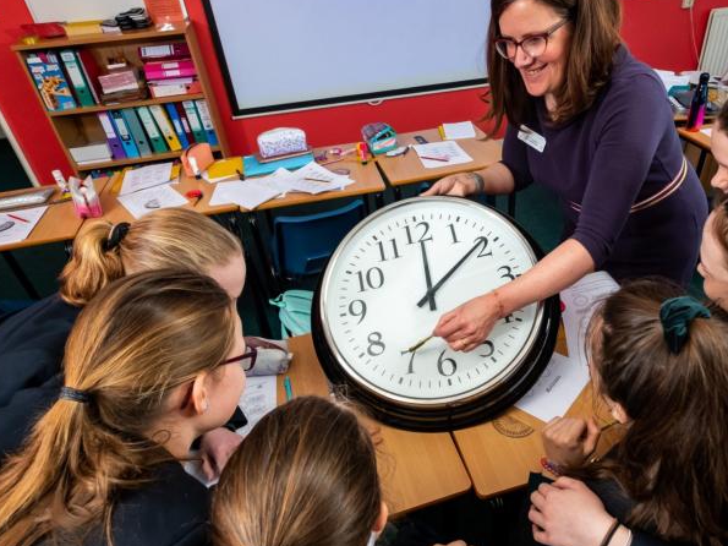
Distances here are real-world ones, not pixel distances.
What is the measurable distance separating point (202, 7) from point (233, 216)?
184 cm

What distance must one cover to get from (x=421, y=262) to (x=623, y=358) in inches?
20.1

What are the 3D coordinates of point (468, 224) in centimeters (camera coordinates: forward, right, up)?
(120, 26, 12)

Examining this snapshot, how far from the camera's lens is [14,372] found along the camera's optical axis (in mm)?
1142

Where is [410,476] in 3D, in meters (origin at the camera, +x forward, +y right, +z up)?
(1.10, 0.11, -0.46)

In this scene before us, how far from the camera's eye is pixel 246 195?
117 inches

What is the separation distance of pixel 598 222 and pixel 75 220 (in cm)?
278

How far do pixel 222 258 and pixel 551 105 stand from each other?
1.02m

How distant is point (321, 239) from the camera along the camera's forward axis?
2.62m

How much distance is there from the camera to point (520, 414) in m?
1.15

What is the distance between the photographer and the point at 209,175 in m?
3.26

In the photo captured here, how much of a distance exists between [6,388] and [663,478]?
1288mm

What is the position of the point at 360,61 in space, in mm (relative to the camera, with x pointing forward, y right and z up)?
(4249, 5, 1737)

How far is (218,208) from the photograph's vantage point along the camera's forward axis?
287 centimetres

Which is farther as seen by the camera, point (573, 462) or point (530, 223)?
point (530, 223)

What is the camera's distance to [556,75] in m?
1.33

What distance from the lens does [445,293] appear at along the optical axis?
1.14 meters

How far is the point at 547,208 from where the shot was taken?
401cm

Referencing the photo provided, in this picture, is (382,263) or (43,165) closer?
(382,263)

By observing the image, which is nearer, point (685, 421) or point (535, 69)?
point (685, 421)

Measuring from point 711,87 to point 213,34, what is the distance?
12.3 ft

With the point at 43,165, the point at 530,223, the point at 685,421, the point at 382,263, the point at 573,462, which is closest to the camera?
the point at 685,421

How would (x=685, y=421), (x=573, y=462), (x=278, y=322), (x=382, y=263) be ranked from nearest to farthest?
(x=685, y=421)
(x=573, y=462)
(x=382, y=263)
(x=278, y=322)
